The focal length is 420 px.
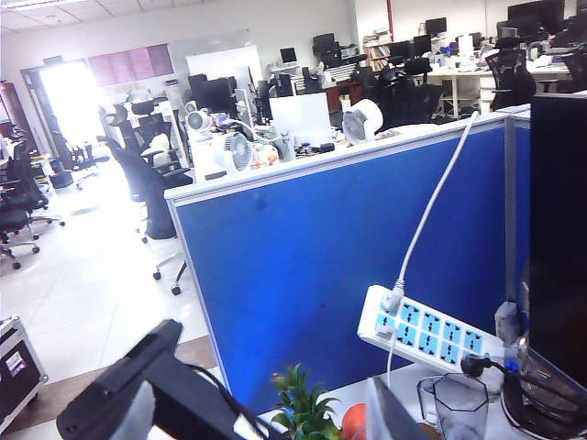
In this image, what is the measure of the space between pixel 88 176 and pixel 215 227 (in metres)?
5.512

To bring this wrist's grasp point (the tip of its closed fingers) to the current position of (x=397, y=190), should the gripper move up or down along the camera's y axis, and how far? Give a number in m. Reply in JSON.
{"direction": "up", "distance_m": 0.086}

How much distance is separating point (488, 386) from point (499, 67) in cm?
381.1

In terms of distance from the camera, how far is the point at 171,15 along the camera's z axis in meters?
5.546

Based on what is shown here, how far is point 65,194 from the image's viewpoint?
211.53 inches

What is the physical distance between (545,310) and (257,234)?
0.420 metres

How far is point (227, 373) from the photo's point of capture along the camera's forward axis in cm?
74.4

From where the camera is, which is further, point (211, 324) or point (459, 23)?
point (459, 23)

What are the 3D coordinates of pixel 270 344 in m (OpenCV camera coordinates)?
(-0.052, 0.225, 0.748)

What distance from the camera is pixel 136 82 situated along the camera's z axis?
18.503 feet

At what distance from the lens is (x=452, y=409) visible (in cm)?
64.5

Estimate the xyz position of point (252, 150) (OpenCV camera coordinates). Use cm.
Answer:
(-27.1, -39.7, 244.0)

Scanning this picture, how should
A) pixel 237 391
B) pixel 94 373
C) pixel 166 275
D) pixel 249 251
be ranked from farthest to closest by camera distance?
pixel 166 275, pixel 94 373, pixel 237 391, pixel 249 251

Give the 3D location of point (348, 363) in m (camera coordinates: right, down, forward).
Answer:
(0.095, 0.279, 0.805)

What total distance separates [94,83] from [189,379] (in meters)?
6.135

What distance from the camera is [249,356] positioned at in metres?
0.745

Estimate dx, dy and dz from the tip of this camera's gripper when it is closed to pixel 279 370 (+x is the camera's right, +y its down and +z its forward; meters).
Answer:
(-0.027, 0.243, 0.674)

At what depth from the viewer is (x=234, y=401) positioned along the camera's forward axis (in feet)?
1.161

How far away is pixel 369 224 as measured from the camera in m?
0.725

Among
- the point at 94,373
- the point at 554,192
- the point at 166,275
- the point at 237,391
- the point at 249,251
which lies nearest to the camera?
the point at 554,192

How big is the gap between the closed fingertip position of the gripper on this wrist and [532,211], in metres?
0.515

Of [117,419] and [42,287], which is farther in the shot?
[42,287]

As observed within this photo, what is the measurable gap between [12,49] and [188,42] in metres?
2.233

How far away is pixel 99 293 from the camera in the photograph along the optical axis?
306.1 cm

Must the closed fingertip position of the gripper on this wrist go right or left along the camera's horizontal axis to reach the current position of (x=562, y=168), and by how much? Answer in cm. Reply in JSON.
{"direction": "right", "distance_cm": 29.3}

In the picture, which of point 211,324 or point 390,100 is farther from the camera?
point 390,100

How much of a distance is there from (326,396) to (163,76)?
571.7cm
